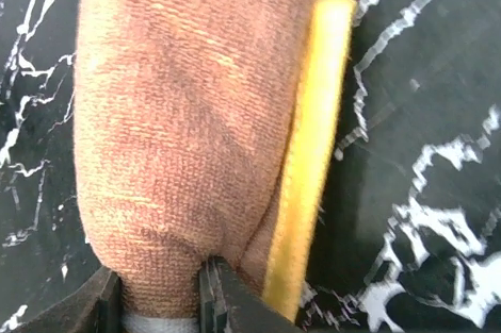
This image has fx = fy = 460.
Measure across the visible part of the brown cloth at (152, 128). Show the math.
Real size ~ 5.8 cm
Opposite edges: (75, 123), (286, 137)
Apparent size = sqrt((286 - 75)**2 + (137 - 123)**2) = 211 px
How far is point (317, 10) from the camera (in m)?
0.13
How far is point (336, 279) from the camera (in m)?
0.14
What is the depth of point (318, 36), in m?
0.13
